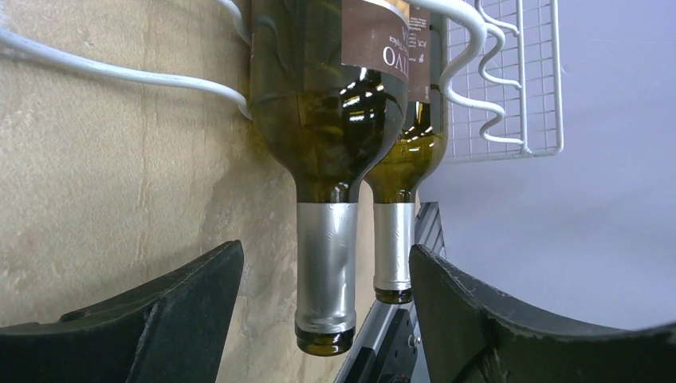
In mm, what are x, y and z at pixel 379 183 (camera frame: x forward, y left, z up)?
(229, -24, 7)

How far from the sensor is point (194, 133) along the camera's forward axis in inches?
5.91

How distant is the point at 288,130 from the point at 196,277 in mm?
68

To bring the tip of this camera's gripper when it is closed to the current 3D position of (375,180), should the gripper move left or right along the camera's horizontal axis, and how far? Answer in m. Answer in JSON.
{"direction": "right", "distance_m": 0.029}

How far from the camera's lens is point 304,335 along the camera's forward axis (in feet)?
0.501

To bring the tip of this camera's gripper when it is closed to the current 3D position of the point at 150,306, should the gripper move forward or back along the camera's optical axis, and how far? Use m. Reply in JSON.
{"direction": "back", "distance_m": 0.069}

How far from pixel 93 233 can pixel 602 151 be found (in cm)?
47.3

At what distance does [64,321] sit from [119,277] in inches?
2.11

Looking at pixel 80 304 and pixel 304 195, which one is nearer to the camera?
pixel 80 304

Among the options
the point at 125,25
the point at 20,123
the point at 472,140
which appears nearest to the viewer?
the point at 20,123

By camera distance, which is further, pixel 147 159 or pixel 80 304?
pixel 147 159

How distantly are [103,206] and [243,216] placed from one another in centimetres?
6.6

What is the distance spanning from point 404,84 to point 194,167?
0.323 feet

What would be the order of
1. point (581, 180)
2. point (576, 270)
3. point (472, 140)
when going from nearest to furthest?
point (472, 140), point (581, 180), point (576, 270)

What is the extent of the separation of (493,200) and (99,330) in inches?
18.93

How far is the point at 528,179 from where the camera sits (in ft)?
1.434

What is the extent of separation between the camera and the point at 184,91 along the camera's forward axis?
146mm

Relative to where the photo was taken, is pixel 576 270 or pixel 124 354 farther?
pixel 576 270

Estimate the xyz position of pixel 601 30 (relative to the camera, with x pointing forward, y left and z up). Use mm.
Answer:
(344, -262, 164)

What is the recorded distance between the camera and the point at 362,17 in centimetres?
13.1

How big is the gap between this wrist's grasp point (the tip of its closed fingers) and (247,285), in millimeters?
54

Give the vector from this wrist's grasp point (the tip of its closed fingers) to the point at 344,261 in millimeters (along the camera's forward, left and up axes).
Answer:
(7, -8, -6)

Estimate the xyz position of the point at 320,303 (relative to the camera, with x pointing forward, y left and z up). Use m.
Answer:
(0.151, 0.010, -0.049)

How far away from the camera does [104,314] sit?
73mm

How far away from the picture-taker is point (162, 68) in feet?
0.451

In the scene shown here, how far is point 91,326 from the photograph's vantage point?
0.204ft

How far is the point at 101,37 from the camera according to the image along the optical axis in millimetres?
118
